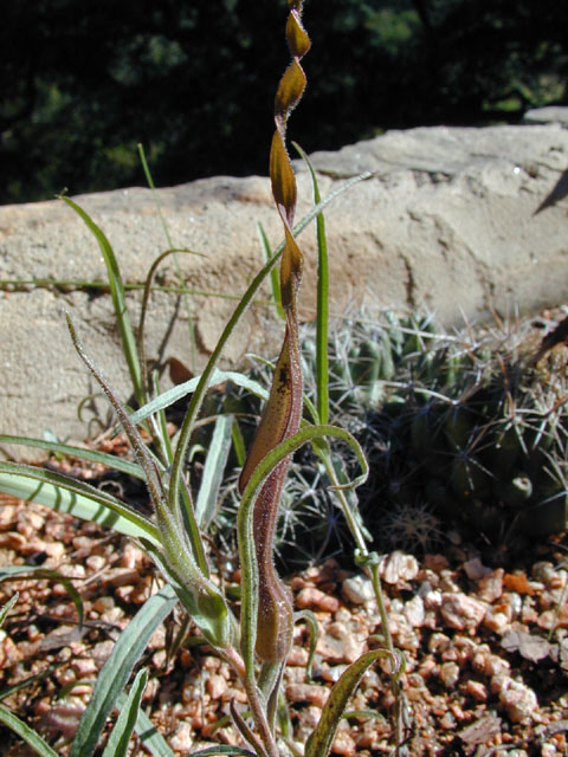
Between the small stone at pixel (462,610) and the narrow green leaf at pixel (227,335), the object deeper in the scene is the small stone.
